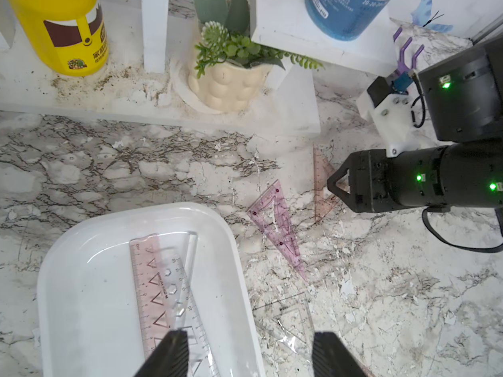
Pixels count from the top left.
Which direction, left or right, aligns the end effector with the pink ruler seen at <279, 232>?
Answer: right
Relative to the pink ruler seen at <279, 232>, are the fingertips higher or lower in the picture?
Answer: lower
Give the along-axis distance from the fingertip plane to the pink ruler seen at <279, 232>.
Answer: 9.2 inches
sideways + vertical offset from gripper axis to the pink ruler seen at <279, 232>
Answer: 1.6 inches to the right, 4.7 inches down
